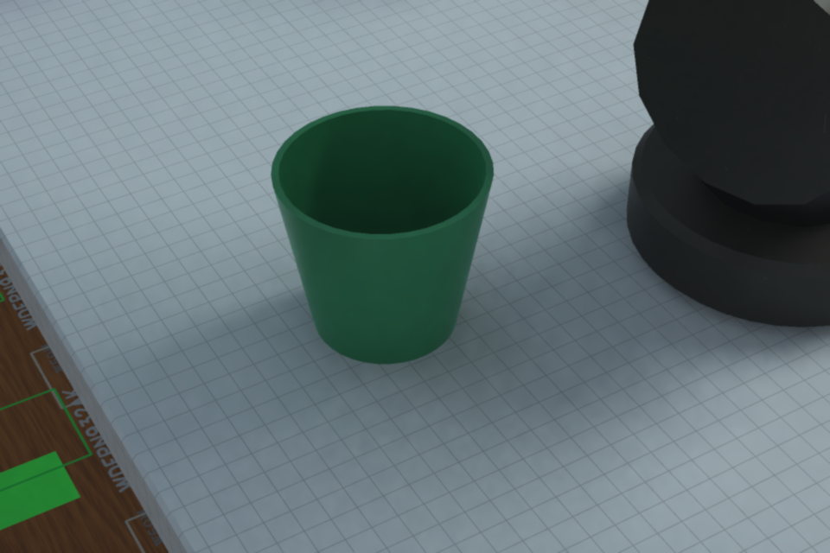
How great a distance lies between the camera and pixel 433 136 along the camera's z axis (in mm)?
618

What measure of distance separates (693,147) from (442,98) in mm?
186

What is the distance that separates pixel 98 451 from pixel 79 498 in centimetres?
6.9

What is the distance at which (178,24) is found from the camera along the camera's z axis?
32.17 inches

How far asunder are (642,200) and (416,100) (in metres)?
0.161

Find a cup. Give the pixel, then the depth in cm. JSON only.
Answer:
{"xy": [383, 193], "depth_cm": 63.8}

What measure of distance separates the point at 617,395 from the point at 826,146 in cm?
12.8

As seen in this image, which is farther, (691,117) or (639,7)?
(639,7)

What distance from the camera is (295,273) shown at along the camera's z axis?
2.160 feet

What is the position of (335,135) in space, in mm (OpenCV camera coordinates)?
(-33, -59, 618)

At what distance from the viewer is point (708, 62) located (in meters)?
0.583

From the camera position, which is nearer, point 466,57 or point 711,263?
point 711,263

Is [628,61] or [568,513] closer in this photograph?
[568,513]

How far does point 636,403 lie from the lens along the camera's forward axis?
23.51 inches

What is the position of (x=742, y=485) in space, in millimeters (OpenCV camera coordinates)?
(124, 79, 565)

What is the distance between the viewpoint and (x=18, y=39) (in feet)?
2.645

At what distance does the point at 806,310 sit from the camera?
0.620m

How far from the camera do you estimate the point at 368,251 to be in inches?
22.05
